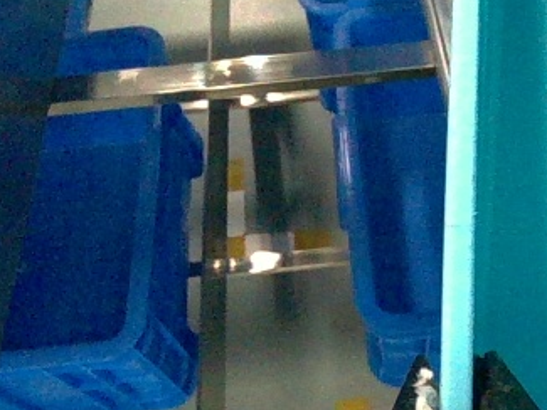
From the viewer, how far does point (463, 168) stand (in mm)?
93

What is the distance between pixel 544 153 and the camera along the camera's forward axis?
0.177 m

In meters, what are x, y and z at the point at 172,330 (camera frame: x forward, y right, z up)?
(0.570, -0.080, -0.102)

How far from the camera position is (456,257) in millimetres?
95

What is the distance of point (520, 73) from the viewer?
0.195 metres

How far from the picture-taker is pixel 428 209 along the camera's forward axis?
65.9 cm

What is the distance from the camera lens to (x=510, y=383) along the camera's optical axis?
3.25 inches

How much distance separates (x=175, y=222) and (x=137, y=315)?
12.3 cm

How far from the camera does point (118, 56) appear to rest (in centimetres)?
65.4

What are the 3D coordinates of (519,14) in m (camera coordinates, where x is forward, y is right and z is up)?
(0.207, 0.077, 0.060)

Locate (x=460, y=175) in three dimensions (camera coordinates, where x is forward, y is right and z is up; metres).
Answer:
(0.093, 0.026, 0.004)

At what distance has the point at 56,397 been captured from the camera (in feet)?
1.887

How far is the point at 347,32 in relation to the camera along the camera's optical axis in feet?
2.037

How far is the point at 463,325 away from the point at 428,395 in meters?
0.013
